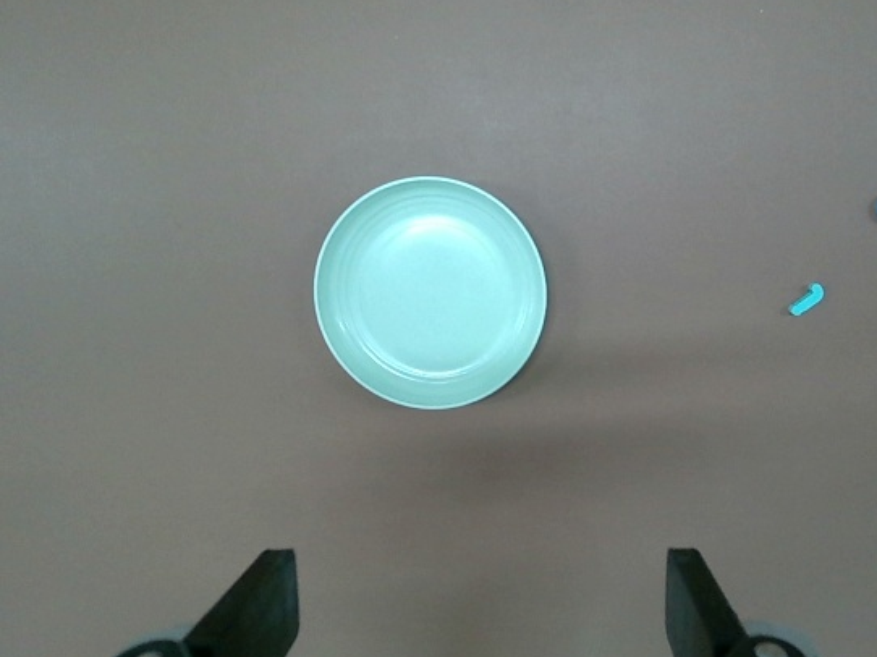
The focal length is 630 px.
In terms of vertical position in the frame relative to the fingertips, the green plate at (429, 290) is further up.
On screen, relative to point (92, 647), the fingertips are higher.
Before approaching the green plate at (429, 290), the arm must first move 7.1 cm to the left and 5.8 cm up.
